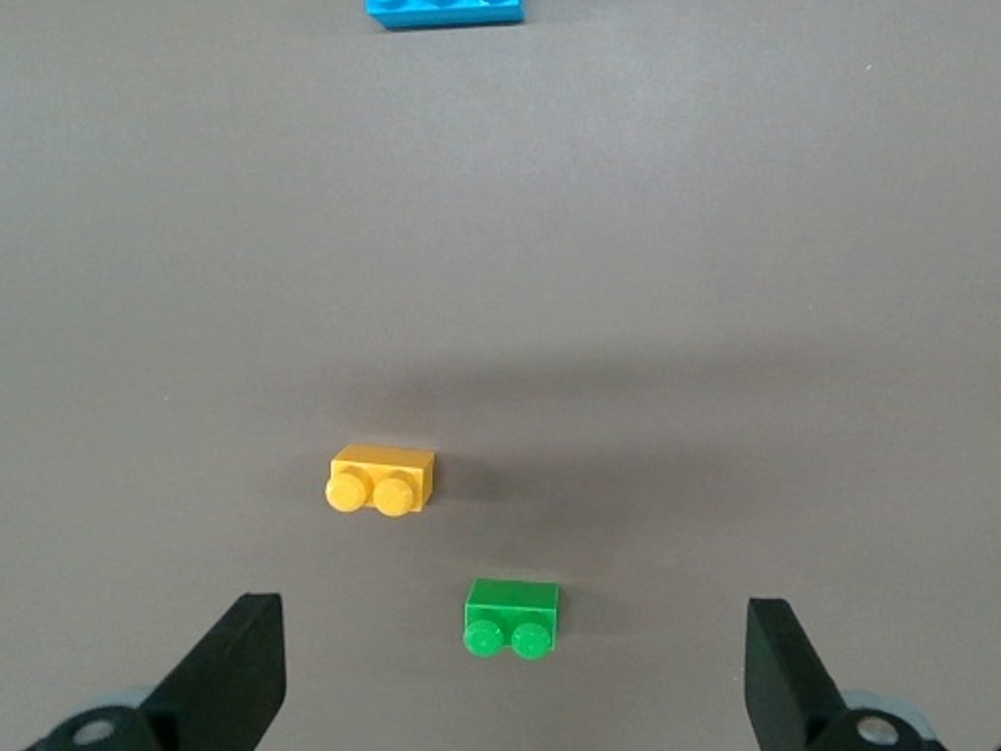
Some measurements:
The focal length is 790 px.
Question: The gripper's maximum opening is 6.8 cm. Is the small green brick at x=506, y=613 narrow enough to go between the fingers?
a) No
b) Yes
Answer: b

Question: where is the yellow block at x=384, y=478 relative to the small green brick at x=506, y=613 in camera left/right, up/down, forward/back terms?
a) 7.9 cm left / 9.6 cm down / 1.6 cm back
b) 7.9 cm right / 9.6 cm up / 1.6 cm back
c) 7.9 cm left / 9.6 cm up / 1.6 cm back
d) 7.9 cm right / 9.6 cm down / 1.6 cm back
Answer: c

